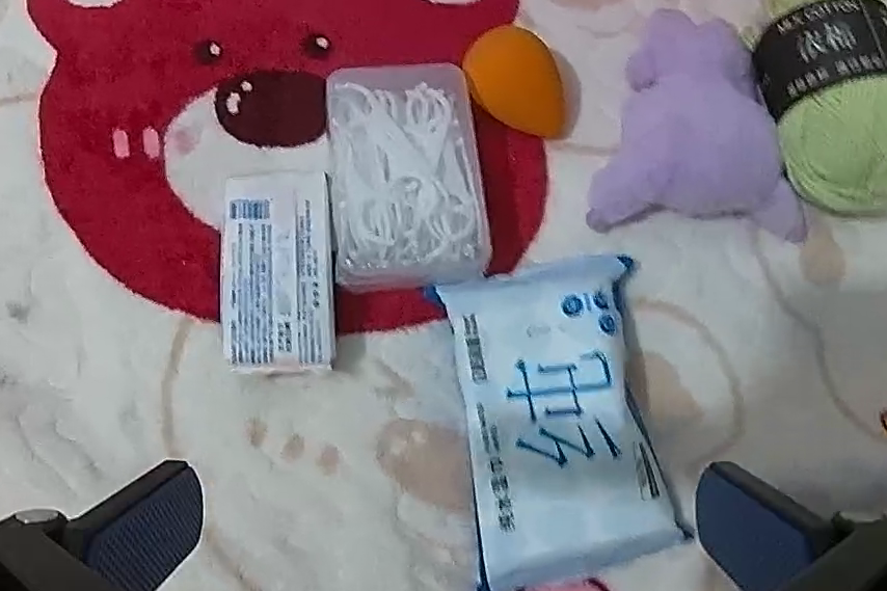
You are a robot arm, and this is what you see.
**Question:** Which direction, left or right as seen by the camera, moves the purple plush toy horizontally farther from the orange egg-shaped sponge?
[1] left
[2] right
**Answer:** 2

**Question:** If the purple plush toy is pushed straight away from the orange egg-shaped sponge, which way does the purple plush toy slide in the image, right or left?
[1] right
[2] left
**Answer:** 1

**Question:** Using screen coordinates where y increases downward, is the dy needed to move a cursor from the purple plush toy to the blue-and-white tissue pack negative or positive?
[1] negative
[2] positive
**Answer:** 2

